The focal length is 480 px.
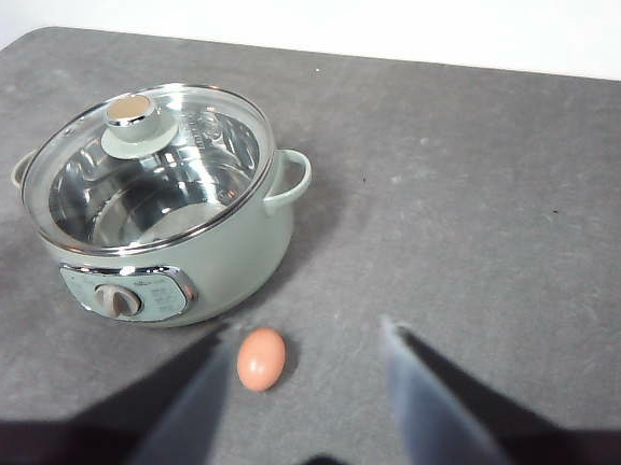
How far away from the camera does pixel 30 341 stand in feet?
1.655

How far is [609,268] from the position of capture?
0.485m

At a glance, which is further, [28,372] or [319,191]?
[319,191]

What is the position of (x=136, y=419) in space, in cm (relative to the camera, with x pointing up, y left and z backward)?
(-3.0, 2.8, -7.8)

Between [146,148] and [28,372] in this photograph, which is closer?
[146,148]

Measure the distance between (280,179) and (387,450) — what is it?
25.7 cm

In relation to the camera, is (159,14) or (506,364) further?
(159,14)

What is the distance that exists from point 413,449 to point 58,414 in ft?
1.453

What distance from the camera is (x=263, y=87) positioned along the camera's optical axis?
76.3cm

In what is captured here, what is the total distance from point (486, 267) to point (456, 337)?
0.090m

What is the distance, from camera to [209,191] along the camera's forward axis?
568 millimetres

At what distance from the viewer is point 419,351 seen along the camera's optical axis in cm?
10.9

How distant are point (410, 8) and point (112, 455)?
76.6 centimetres

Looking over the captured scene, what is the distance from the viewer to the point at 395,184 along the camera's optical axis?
596mm

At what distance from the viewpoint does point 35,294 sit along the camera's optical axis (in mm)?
545

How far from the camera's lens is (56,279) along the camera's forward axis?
55.6cm

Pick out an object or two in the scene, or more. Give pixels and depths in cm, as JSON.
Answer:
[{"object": "small brown-orange egg", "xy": [262, 358], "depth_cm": 42.7}, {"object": "sage-green pot", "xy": [228, 258], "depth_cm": 43.2}]

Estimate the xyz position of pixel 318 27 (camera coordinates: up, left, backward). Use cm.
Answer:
(33.2, -1.3, -79.3)
